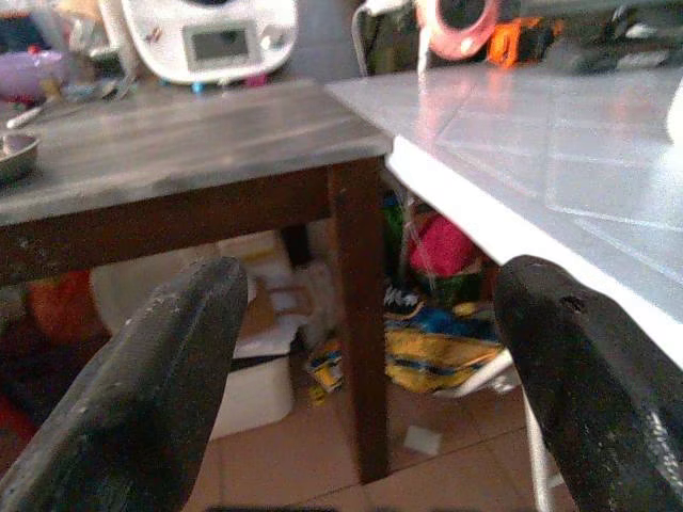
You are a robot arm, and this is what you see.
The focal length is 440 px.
Q: Could you estimate how far the wooden table at [193, 149] is from the camera?
A: The camera sees the wooden table at [193, 149] at a depth of 0.48 metres.
Q: What depth would a depth sensor at the camera report for pixel [504, 463]?
A: The distance from the camera to pixel [504, 463] is 0.86 metres.
Q: Find the distance between the white kitchen appliance at [208, 36] and the camera.
A: Looking through the camera, the white kitchen appliance at [208, 36] is about 0.73 metres away.
